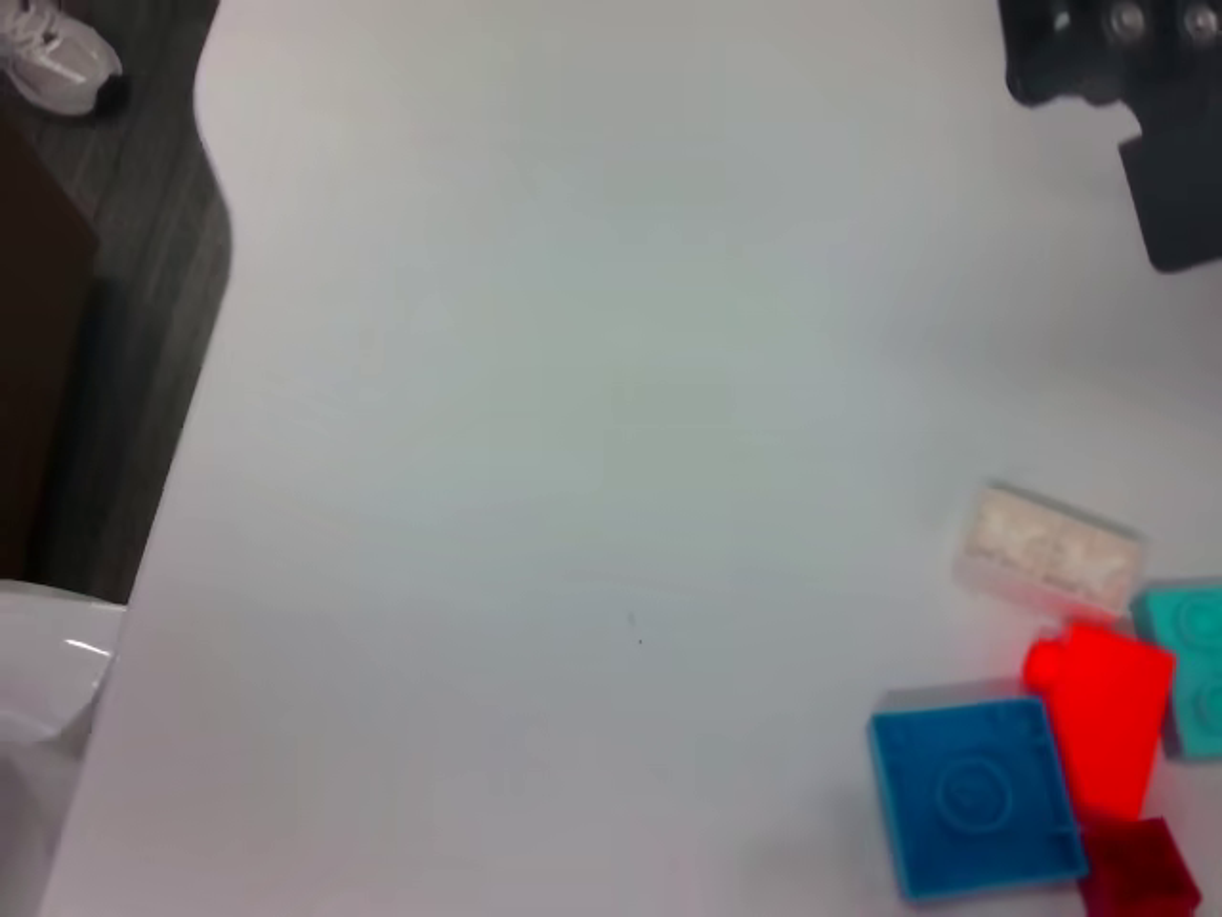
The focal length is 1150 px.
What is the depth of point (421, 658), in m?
0.228
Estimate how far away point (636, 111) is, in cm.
27.6
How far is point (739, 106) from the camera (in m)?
0.275
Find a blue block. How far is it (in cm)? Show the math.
Location: (978, 812)
Edge pixels: (884, 811), (1065, 781)
Apparent size = √((1065 − 884)² + (811 − 781)²) = 183 px
True size ≈ 3.2 cm
Depth = focal length × true size ÷ apparent size = 1150 × 3.2 ÷ 183 = 20.1 cm
